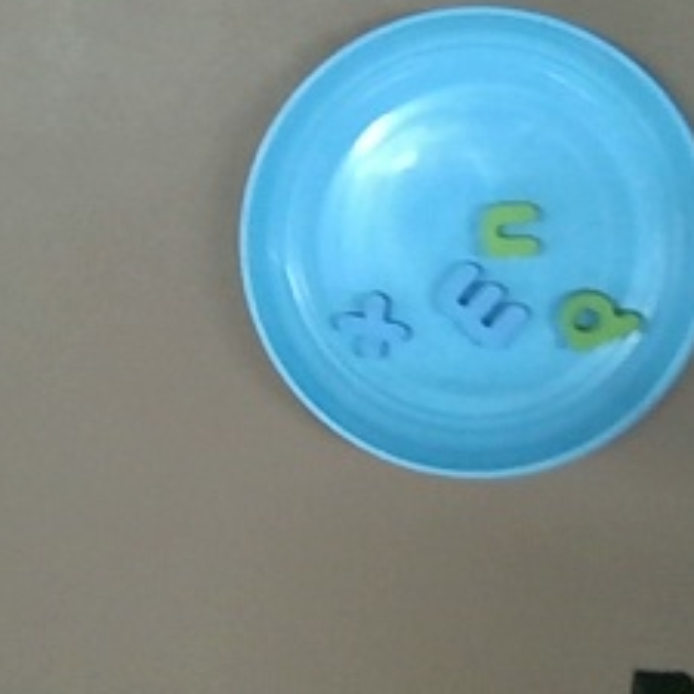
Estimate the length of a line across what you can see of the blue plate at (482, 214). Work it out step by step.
Physical size ≈ 20.0 cm
Edges: (479, 7), (479, 476)
Size in the image = 476 - 7 = 469 px
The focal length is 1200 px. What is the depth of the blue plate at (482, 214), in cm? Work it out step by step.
Distance from the camera = focal length · physical size / size in the image = 1200 · 20.0 / 469 = 51.2 cm
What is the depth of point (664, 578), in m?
0.545
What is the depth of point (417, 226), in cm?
52.9
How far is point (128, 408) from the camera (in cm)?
55.7
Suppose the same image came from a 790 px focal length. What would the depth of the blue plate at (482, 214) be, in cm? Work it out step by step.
Distance from the camera = focal length · physical size / size in the image = 790 · 20.0 / 469 = 33.7 cm
